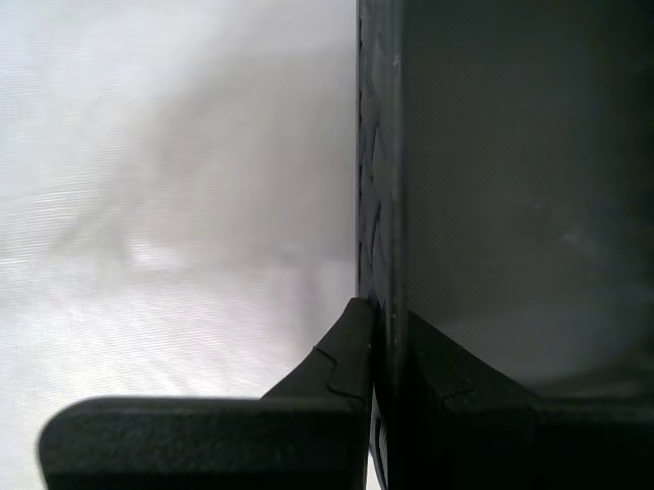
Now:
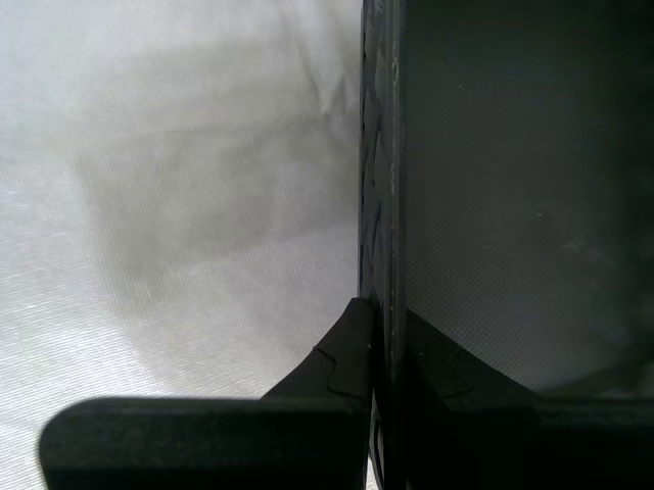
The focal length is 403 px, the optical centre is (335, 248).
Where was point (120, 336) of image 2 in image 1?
out of view
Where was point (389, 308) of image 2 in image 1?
on the gripper
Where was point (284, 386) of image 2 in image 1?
on the gripper
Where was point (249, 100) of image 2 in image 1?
out of view
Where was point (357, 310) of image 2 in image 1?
on the gripper
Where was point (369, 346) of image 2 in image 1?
on the gripper
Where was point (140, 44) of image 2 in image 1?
out of view
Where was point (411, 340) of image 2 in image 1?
on the gripper
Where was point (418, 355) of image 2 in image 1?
on the gripper
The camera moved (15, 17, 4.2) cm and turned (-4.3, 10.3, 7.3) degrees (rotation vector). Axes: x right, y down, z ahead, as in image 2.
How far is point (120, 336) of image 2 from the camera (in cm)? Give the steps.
Same point in image 1: out of view, so can't triangulate
Depth ≈ 14.3 cm
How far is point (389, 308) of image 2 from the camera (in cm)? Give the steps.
Same point in image 1: it moves with the camera, so can't triangulate
Depth ≈ 8.0 cm
